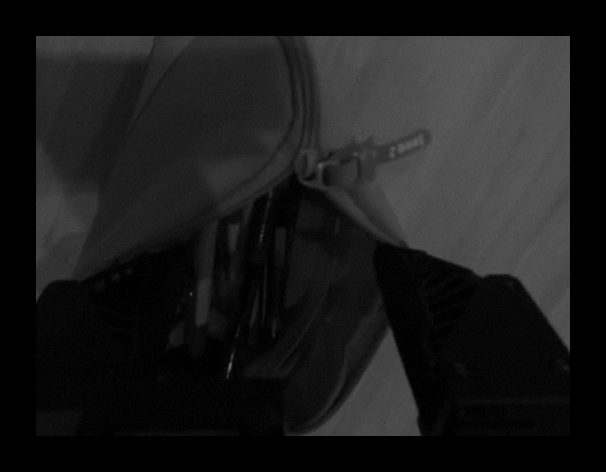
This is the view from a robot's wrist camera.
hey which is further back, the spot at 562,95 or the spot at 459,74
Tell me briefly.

The spot at 562,95 is deeper.

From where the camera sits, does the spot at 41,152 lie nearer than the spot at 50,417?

no

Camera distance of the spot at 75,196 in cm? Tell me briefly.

Roughly 20.4 centimetres from the viewpoint.

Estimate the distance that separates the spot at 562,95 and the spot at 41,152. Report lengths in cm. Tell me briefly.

It's about 35.6 centimetres.

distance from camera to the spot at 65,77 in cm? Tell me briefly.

Depth: 18.4 centimetres.

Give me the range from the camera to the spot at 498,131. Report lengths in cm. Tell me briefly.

Roughly 30.7 centimetres from the viewpoint.

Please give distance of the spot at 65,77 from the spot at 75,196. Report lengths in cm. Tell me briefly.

Around 5.8 centimetres.

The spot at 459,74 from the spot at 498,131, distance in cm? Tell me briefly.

About 6.0 centimetres apart.

